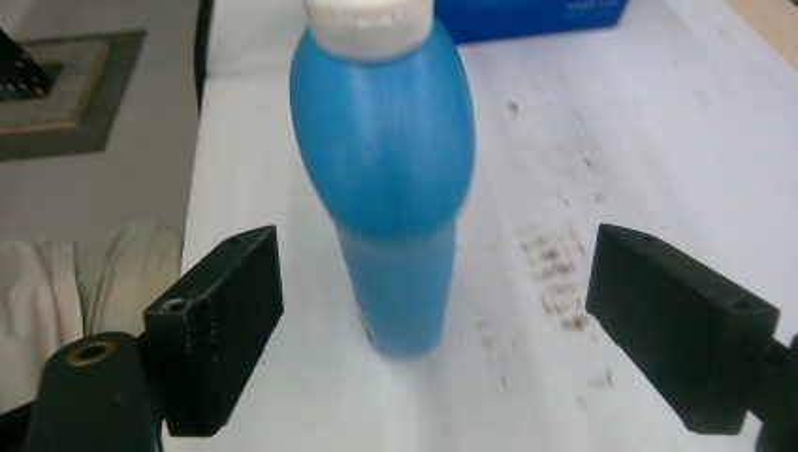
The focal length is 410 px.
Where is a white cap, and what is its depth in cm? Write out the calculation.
Position in the image: (367, 31)
Endpoints: (311, 30), (430, 30)
Span in pixels = 430 − 311 = 119 px
True span ≈ 2.9 cm
Depth = focal length × true span / span in pixels = 410 × 2.9 / 119 = 10.0 cm
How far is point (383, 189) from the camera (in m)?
0.105
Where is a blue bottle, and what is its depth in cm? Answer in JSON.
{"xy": [381, 96], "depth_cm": 10.0}
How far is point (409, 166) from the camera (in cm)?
10.3
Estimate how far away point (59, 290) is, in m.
0.370
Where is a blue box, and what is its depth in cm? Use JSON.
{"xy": [475, 19], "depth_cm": 35.4}
